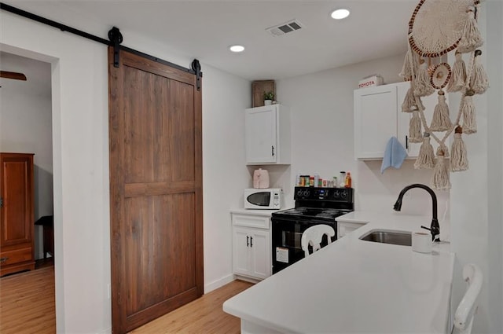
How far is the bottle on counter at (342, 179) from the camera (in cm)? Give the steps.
Opposite edges: (342, 170), (341, 187)
True span ≈ 19.2 cm
Span in the image = √((342 − 341)² + (187 − 170)²) = 17 px
Focal length ≈ 300 px
Distance from the camera = focal length × true span / span in the image = 300 × 19.2 / 17 = 338.8 cm
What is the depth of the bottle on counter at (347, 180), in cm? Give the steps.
Opposite edges: (348, 171), (348, 187)
True span ≈ 18.0 cm
Span in the image = 187 − 171 = 16 px
Distance from the camera = focal length × true span / span in the image = 300 × 18.0 / 16 = 337.5 cm
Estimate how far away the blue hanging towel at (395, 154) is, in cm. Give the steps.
Opposite edges: (392, 136), (384, 171)
True span ≈ 33.4 cm
Span in the image = √((392 − 384)² + (171 − 136)²) = 36 px
Distance from the camera = focal length × true span / span in the image = 300 × 33.4 / 36 = 278.3 cm
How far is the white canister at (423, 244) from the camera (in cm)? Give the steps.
Opposite edges: (421, 232), (422, 253)
True span ≈ 11.1 cm
Span in the image = √((422 − 421)² + (253 − 232)²) = 21 px
Distance from the camera = focal length × true span / span in the image = 300 × 11.1 / 21 = 158.6 cm
